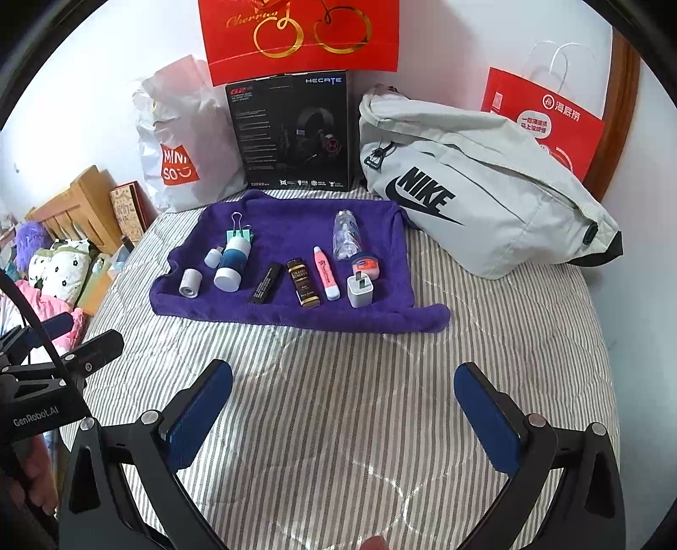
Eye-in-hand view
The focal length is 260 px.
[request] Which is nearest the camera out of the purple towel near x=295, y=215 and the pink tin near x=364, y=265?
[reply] The pink tin.
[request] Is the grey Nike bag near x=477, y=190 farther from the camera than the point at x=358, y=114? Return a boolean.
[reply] False
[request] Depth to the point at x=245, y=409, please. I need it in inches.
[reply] 9.6 inches.
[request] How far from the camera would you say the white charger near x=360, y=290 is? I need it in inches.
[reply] 11.7 inches.
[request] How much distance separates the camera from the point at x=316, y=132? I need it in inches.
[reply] 15.0 inches.
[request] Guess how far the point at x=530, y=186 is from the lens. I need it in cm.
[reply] 22.4 centimetres.
